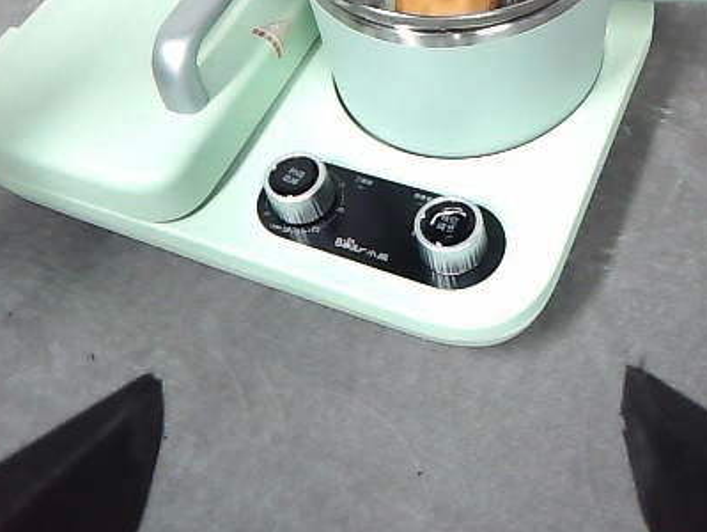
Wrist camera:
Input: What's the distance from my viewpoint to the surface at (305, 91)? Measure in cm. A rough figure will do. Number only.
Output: 46
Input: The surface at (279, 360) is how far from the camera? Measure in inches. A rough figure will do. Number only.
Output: 17
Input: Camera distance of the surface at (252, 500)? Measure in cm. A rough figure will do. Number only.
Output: 40
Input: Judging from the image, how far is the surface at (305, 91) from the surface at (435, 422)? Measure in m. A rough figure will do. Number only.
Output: 0.20
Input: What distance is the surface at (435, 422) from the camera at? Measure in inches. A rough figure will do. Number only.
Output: 16
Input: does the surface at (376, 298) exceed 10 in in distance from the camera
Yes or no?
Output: yes
